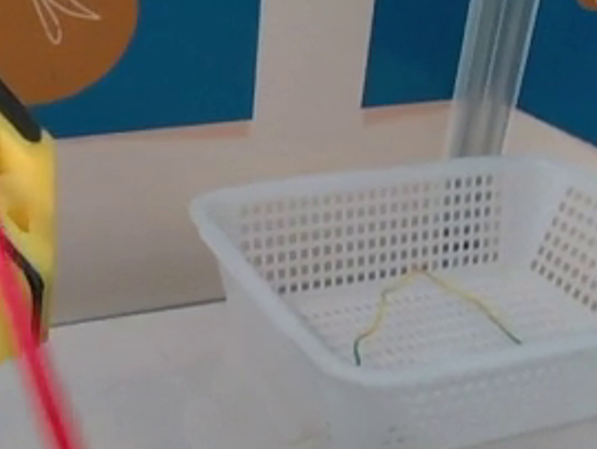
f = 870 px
### Need depth of the spot at pixel (105,408) from the camera. Report lengths in inches.
The spot at pixel (105,408) sits about 23.1 inches away.

### What distance is the spot at pixel (430,34) from the camera at, in inches?
Looks like 32.2 inches.

### What distance separates the spot at pixel (151,12) from the camera, in inches?
It's 26.9 inches away.

